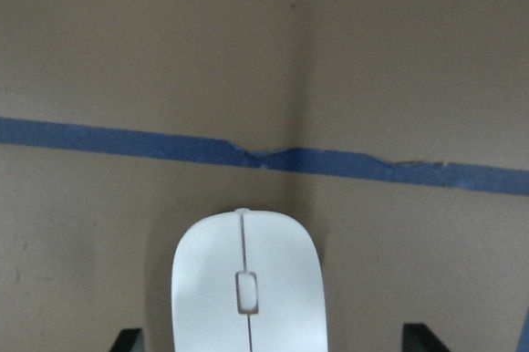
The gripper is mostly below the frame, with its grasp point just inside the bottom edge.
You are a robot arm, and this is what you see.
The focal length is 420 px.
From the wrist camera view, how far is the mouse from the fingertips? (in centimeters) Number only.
1
